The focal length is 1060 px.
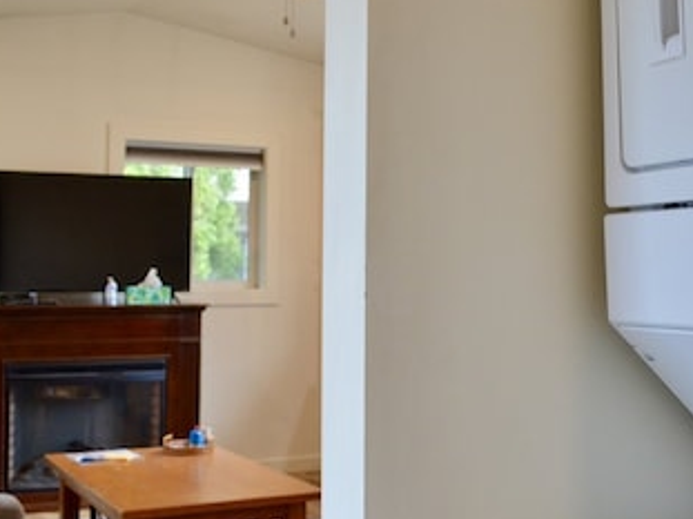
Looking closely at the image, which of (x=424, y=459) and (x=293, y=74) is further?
(x=293, y=74)

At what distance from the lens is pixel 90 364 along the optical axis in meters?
5.69

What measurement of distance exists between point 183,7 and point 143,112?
67 centimetres

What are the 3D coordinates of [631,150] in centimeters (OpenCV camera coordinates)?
(32, -12, 116)

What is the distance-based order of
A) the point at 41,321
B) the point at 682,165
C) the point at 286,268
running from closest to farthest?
the point at 682,165
the point at 41,321
the point at 286,268

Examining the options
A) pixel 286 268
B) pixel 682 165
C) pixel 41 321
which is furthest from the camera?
pixel 286 268

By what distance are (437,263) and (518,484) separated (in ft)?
0.89

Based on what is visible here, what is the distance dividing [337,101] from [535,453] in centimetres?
47

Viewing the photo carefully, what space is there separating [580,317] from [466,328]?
166 millimetres

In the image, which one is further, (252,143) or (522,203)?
(252,143)

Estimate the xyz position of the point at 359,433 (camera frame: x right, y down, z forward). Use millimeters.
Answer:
(15, 184, 1134)

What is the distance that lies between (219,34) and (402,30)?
5432 mm

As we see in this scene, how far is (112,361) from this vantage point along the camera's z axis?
226 inches

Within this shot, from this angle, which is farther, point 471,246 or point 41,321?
point 41,321

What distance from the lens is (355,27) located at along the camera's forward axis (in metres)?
1.16

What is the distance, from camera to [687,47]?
108cm

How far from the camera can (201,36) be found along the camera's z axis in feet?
21.0

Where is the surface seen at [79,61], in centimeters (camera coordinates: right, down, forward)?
(-149, -112, 607)

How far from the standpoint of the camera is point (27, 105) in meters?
5.96

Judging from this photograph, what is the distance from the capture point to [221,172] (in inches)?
258

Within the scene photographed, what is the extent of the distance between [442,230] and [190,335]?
4.83m

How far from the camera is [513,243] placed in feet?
4.03

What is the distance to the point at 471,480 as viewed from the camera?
119 centimetres
